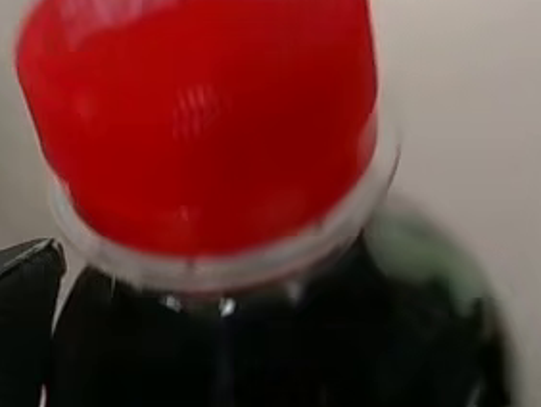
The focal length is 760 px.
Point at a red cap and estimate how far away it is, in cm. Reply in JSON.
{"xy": [198, 70], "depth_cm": 5.6}
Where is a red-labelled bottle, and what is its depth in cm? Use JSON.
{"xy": [279, 396], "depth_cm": 6.9}
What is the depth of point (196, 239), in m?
0.062
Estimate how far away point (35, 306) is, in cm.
8.7
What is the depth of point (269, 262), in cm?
6.5
